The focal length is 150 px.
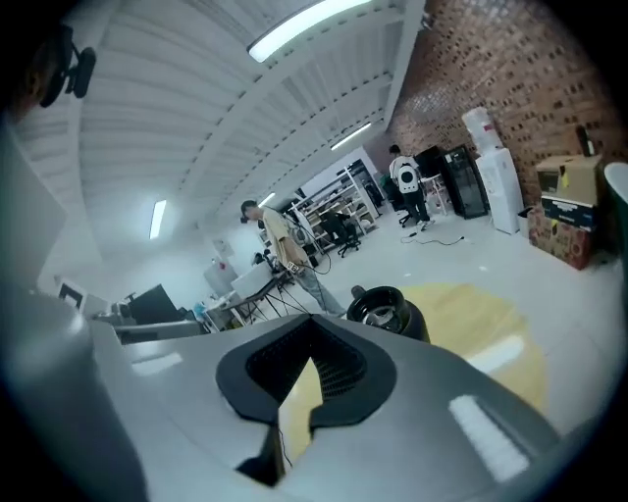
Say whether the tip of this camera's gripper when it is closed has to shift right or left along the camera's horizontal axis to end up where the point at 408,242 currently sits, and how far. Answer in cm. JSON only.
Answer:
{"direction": "right", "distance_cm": 159.7}

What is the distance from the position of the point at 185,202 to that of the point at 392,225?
470.3cm

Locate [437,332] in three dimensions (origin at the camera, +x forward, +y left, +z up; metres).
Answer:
(0.258, -0.289, -0.201)

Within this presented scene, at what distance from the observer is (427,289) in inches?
15.83

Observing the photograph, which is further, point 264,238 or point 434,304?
point 264,238

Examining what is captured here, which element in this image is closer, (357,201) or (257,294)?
(257,294)

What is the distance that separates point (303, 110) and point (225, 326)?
4776 mm

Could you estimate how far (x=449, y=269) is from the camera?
120.7 centimetres

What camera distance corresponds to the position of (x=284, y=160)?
352.5cm

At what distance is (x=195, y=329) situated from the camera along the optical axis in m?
0.122

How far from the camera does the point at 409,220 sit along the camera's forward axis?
3090 mm

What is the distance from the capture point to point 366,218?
4.140 meters

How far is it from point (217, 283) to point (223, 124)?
330.2 cm

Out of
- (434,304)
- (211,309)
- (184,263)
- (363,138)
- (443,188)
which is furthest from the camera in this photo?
(363,138)

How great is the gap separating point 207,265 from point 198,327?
4.295m

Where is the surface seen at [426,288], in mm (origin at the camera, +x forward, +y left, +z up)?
(409, -370, -137)

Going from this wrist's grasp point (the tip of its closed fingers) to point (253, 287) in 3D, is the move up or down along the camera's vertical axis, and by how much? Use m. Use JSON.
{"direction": "down", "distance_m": 0.423}

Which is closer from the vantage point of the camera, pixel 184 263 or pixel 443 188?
pixel 443 188

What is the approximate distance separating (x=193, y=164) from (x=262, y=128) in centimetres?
128.3

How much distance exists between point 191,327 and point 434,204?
11.634 feet

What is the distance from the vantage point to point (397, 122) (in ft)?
8.622

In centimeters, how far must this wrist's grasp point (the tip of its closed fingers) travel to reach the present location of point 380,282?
195.9

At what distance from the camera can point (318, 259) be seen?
4526 mm

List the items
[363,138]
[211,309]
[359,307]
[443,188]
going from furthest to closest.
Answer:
[363,138]
[211,309]
[443,188]
[359,307]

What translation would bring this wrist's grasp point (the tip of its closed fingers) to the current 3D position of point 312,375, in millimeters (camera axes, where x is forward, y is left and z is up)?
(237, -4, -311)

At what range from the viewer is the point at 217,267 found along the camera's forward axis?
3210 mm

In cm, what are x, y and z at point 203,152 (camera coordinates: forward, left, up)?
(170.1, 165.4, 142.8)
